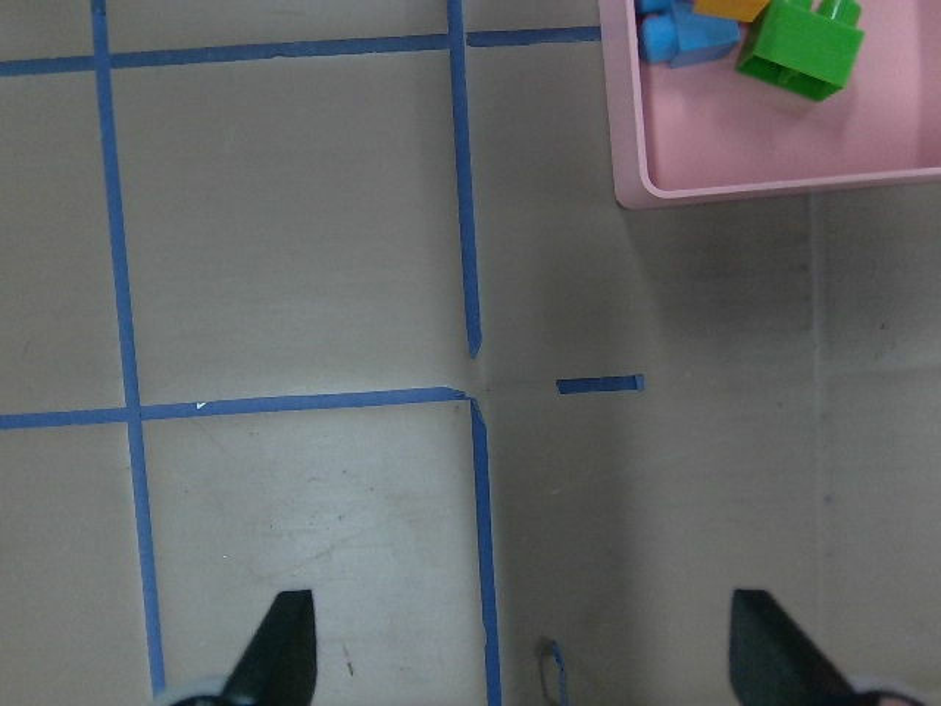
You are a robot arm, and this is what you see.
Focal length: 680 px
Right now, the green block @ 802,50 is 0.413 m from the gripper tips.
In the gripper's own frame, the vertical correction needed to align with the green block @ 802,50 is 0.217 m up.
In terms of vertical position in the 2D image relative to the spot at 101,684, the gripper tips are further up.
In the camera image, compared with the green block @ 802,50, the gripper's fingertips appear lower.
